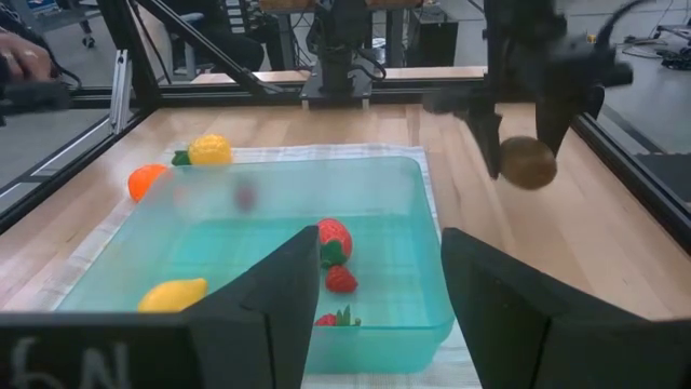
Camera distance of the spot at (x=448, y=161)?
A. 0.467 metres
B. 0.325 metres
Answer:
A. 0.467 metres
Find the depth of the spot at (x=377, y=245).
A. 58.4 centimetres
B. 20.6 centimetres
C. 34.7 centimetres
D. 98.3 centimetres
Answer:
C. 34.7 centimetres
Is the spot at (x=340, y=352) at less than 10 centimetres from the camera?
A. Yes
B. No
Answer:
B. No
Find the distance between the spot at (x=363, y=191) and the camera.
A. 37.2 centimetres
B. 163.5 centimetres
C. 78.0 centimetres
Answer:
A. 37.2 centimetres
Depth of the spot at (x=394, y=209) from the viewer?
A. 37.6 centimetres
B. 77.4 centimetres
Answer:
A. 37.6 centimetres
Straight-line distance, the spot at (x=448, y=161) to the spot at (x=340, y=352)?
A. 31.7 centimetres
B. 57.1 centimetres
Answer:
A. 31.7 centimetres
